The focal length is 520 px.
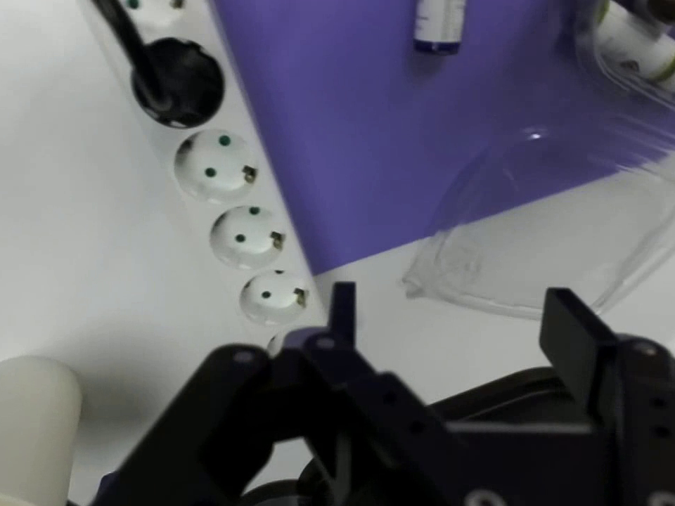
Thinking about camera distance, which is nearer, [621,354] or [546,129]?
[621,354]

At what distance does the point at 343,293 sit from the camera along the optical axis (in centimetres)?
15.5

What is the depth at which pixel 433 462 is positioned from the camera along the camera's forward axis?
76 millimetres

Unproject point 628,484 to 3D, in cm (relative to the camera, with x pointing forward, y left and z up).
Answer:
(7.2, -4.2, -3.3)

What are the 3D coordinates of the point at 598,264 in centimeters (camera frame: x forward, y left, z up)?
(38.4, -19.8, -0.9)

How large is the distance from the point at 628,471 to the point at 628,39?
27.3 cm

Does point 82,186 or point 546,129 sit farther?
point 546,129

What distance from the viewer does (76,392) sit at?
1.127 feet

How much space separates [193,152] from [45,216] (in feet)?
0.329

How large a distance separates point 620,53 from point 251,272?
23.8cm

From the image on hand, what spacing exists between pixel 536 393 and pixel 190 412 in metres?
0.383

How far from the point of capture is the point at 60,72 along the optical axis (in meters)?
0.264

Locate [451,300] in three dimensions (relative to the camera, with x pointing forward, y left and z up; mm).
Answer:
(375, -83, -35)

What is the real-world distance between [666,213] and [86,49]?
1.279ft

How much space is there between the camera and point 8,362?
33.5 cm

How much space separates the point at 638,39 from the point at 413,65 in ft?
0.399

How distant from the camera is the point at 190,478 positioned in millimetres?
82

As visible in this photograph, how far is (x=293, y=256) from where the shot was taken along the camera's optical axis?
29.4 cm

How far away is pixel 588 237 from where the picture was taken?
1.213 ft

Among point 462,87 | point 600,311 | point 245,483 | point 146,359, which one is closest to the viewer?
point 245,483

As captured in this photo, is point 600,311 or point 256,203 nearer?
point 256,203

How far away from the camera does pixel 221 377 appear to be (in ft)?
0.356

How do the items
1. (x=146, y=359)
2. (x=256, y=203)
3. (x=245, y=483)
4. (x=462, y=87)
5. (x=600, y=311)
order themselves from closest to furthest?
(x=245, y=483)
(x=256, y=203)
(x=462, y=87)
(x=146, y=359)
(x=600, y=311)
